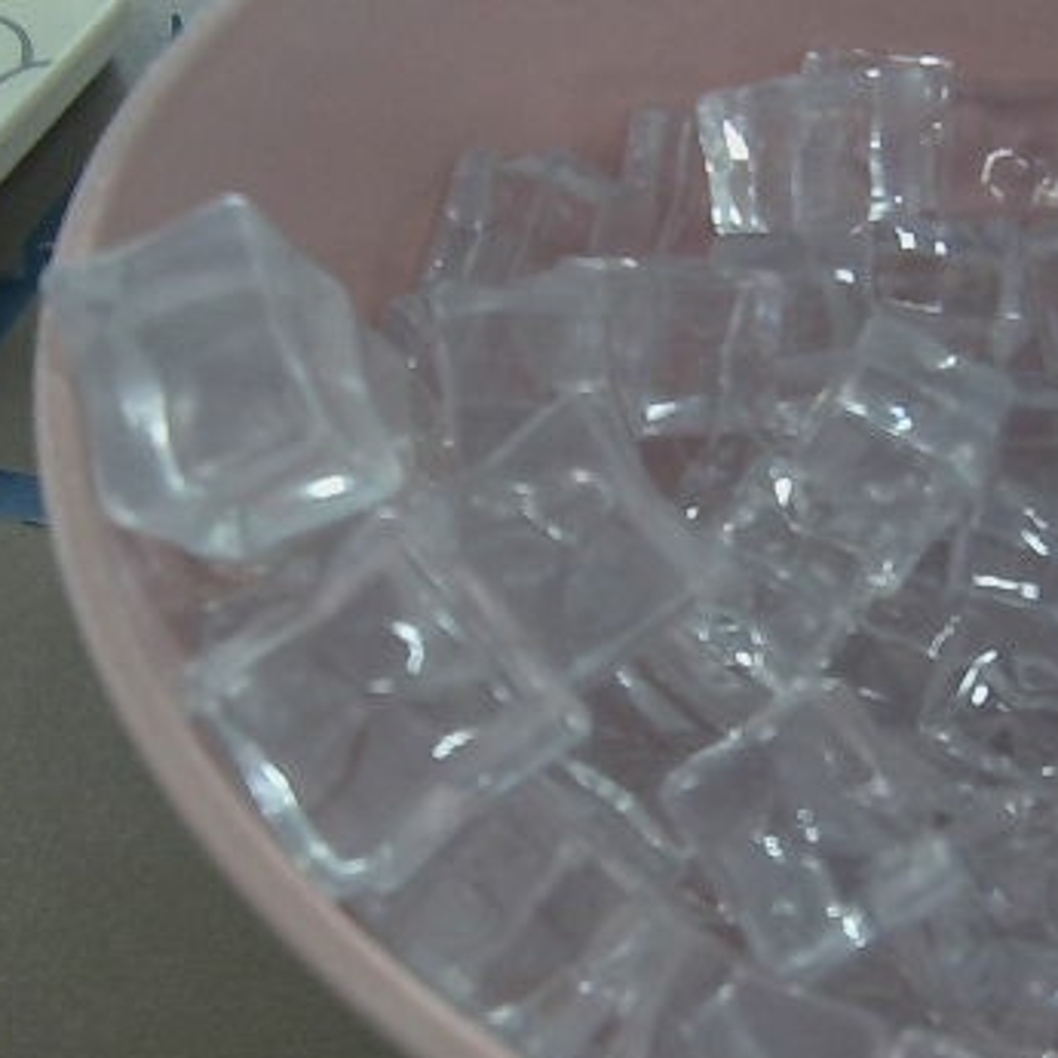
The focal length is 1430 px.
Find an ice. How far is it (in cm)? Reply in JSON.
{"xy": [237, 437], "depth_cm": 13.4}
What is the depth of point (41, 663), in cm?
22.1
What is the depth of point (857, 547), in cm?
16.1
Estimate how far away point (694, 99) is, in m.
0.217
